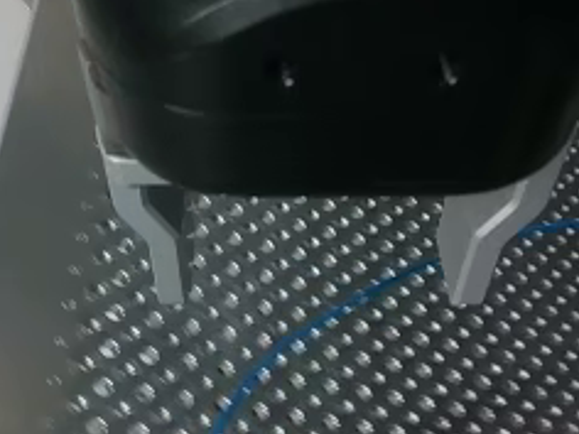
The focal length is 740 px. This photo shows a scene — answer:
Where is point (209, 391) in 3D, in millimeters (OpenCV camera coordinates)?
(-40, 88, 370)

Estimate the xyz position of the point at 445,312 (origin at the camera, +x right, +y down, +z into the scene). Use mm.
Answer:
(96, 59, 459)

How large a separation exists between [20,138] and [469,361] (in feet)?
0.945

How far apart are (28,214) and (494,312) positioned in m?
0.286

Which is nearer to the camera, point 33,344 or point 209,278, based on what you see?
point 33,344

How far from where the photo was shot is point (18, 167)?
1.284ft

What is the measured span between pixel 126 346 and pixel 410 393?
0.532 feet

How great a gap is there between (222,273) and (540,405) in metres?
0.211

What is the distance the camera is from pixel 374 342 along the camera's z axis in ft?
1.402

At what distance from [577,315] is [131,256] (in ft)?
0.990

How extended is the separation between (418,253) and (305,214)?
79mm

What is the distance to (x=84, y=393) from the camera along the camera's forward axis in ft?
1.129

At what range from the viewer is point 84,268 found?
37.7 cm

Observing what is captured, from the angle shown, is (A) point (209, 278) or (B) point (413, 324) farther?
(B) point (413, 324)

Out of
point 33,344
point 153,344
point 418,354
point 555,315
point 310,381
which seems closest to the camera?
point 33,344

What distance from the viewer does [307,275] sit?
1.412 ft

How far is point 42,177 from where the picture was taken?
0.394 meters

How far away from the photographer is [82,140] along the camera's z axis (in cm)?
41.6

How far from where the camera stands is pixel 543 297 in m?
0.497

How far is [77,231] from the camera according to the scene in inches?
15.19

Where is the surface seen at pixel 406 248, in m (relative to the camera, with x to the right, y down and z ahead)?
(0.073, 0.020, 0.471)

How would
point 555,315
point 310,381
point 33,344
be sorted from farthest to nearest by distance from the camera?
point 555,315
point 310,381
point 33,344

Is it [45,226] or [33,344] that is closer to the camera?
[33,344]
